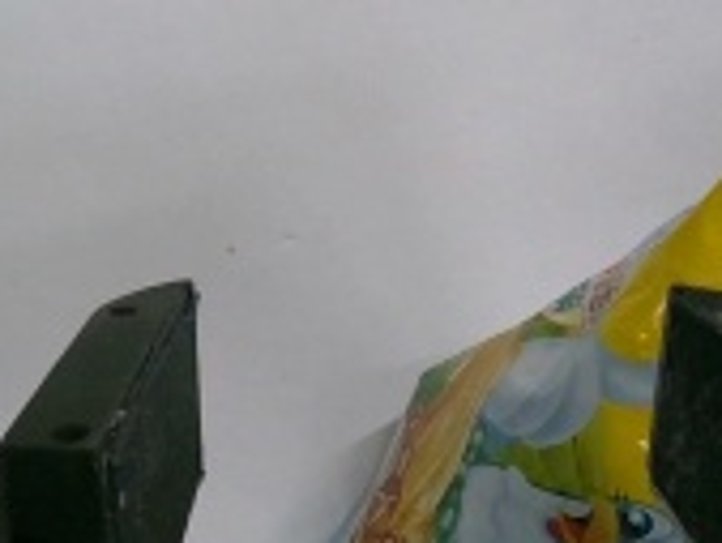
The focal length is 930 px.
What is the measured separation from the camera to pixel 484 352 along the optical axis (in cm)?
19.1

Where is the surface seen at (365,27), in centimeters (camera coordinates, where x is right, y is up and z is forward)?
(0.1, 7.7, 30.3)

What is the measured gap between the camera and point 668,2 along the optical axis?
0.406m

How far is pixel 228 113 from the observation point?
0.258m

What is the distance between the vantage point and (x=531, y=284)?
0.283 metres

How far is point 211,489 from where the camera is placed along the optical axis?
205 mm

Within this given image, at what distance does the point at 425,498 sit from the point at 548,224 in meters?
0.148

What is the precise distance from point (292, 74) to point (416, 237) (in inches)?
2.38

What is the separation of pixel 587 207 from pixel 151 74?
14.9cm

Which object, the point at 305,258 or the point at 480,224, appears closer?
the point at 305,258

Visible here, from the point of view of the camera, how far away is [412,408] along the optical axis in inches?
8.27

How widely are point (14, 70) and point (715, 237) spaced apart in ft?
0.555

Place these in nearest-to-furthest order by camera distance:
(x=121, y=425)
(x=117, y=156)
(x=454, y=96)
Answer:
(x=121, y=425), (x=117, y=156), (x=454, y=96)

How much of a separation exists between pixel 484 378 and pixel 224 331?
7.2 centimetres

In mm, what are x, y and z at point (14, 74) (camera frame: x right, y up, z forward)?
(-86, 48, 231)

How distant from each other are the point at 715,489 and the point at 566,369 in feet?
0.232

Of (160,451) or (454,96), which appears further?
(454,96)

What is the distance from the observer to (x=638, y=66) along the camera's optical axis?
370 mm

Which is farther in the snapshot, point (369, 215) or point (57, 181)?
point (369, 215)

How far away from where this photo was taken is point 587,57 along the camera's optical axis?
13.99 inches

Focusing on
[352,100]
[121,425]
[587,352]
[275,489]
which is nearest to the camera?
[121,425]

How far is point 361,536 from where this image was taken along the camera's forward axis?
0.620 ft

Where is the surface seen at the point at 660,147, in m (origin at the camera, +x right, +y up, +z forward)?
(0.111, 0.045, 0.352)
